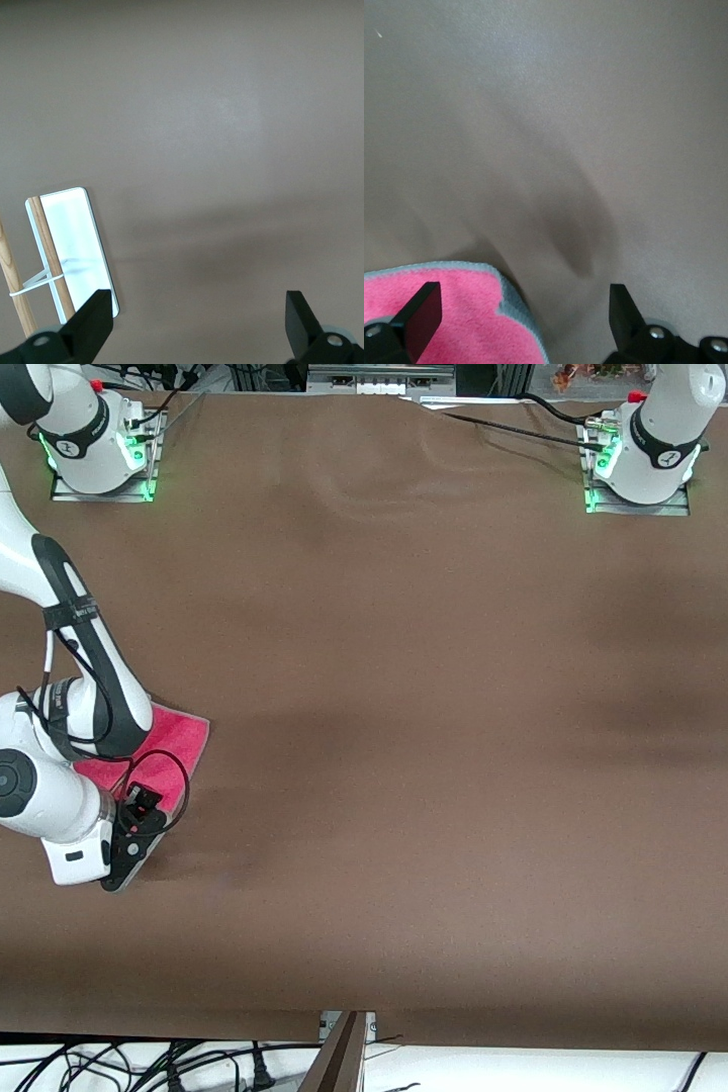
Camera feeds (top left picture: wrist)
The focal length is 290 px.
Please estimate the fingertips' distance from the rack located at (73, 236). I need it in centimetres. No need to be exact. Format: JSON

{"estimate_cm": 43}

